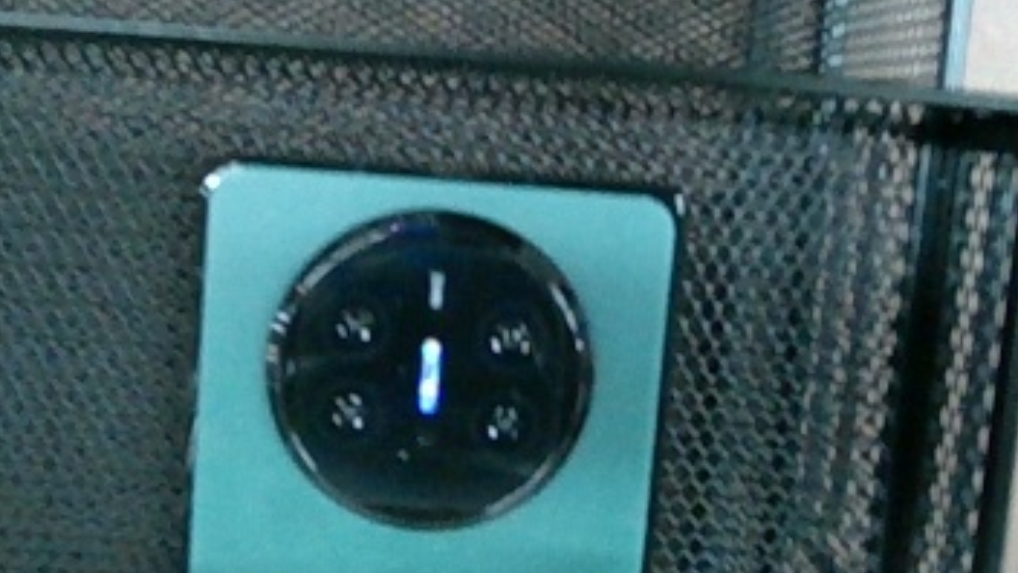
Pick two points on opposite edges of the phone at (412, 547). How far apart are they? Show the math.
Actual size: about 6.7 cm
Endpoints: (189, 535), (642, 561)
Apparent size = sqrt((642 - 189)^2 + (561 - 535)^2) = 454 px
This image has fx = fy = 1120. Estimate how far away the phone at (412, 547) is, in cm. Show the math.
Depth = focal length * actual size / apparent size = 1120 * 6.7 / 454 = 16.5 cm
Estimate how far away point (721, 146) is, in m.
0.19
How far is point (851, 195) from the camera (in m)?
0.19
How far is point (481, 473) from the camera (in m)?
0.16
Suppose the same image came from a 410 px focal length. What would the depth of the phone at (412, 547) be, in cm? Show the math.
Depth = focal length * actual size / apparent size = 410 * 6.7 / 454 = 6.1 cm
